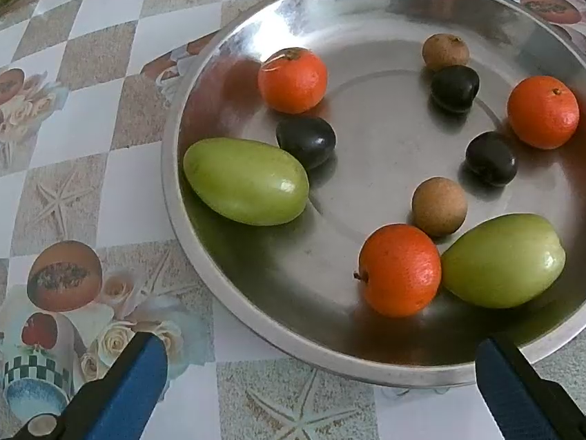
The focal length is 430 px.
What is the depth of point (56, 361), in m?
0.179
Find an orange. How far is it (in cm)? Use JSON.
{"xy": [398, 257], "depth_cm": 15.8}
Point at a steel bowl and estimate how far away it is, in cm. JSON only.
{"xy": [287, 282], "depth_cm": 18.6}
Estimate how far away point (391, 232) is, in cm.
16.5
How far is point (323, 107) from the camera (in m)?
0.229
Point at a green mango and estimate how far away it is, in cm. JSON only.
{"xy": [506, 260], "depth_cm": 15.5}
